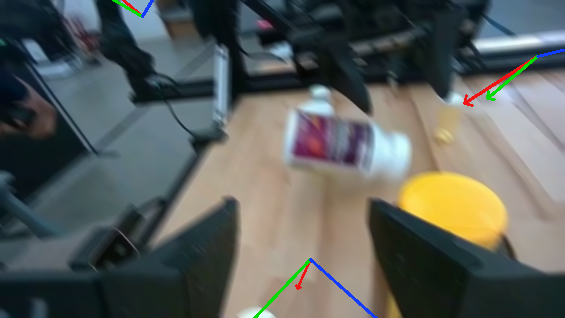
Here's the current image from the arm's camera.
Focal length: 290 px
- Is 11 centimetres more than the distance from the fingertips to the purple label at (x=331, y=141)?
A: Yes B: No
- B
